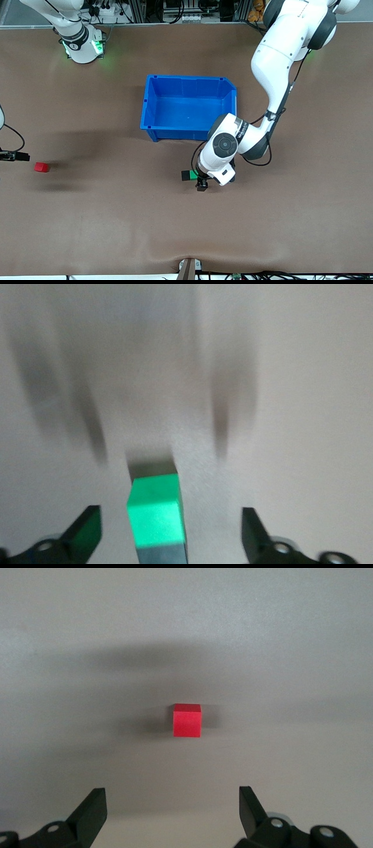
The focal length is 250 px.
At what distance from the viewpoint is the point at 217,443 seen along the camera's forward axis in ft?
0.63

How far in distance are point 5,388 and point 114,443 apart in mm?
84

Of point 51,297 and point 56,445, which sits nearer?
point 51,297

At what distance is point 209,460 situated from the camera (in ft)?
0.64

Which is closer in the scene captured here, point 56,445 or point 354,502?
point 56,445

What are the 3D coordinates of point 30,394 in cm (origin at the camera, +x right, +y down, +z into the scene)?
(-11.0, -2.1, 17.6)

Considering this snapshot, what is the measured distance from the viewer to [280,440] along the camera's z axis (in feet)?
0.63

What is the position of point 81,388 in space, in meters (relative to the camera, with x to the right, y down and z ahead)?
(-0.074, -0.025, 0.175)

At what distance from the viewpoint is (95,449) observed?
0.628 ft

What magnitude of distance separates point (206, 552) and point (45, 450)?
166 millimetres

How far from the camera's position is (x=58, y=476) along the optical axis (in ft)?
0.65

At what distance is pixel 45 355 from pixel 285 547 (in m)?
0.18

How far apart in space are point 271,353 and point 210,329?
4.4 cm

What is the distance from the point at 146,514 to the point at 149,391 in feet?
0.27

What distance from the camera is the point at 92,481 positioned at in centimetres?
20.1

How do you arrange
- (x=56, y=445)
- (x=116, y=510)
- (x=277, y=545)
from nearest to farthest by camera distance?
(x=277, y=545)
(x=56, y=445)
(x=116, y=510)

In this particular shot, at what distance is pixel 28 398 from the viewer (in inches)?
6.96

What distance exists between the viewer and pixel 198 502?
0.688ft

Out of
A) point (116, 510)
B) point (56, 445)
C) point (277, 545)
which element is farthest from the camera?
point (116, 510)

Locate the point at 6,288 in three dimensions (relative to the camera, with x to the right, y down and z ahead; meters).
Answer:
(-0.110, -0.082, 0.153)

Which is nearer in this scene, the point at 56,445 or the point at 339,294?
the point at 339,294

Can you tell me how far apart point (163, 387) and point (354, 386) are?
0.14 meters

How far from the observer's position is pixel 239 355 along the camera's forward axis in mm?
169
